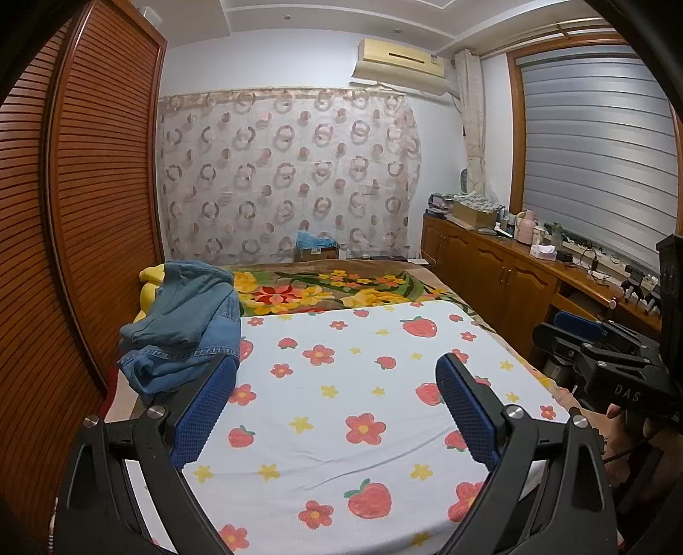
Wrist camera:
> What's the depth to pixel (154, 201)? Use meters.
1.021
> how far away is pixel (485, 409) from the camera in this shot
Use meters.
0.069
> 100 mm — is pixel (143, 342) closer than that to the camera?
no
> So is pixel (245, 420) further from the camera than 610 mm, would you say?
no
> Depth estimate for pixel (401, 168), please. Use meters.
2.080
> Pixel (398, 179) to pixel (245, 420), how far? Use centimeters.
223.0
